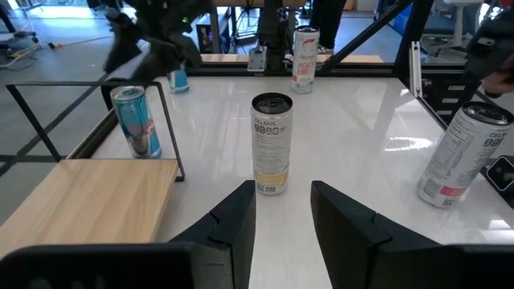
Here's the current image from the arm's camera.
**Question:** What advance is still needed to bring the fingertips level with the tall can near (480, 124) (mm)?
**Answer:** 208 mm.

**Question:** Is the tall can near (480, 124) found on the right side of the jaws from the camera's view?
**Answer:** Yep.

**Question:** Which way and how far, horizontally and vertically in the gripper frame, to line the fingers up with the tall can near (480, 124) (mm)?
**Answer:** Right: 258 mm, then down: 26 mm.

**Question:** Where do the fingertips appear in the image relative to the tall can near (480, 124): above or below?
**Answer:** Below.

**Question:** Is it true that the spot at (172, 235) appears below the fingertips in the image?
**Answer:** Yep.

